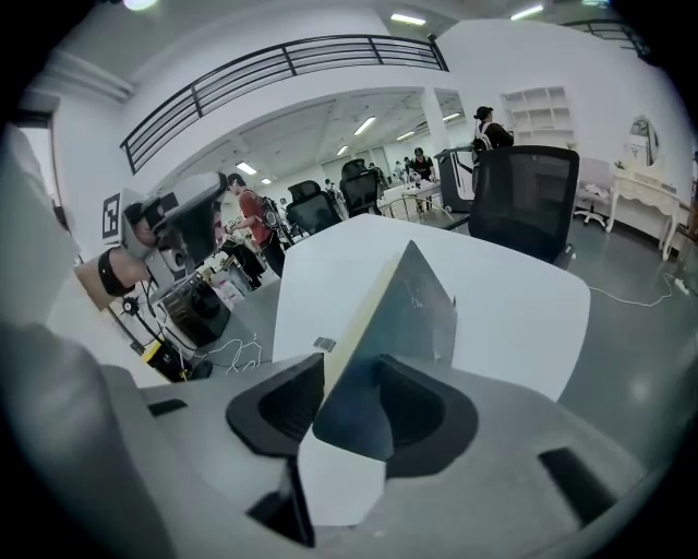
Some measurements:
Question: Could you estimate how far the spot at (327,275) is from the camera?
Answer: 0.53 metres

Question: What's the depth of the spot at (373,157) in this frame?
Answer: 5.69 metres

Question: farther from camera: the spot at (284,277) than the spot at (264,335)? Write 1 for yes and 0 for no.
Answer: 0

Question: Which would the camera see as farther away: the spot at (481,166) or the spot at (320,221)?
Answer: The spot at (320,221)

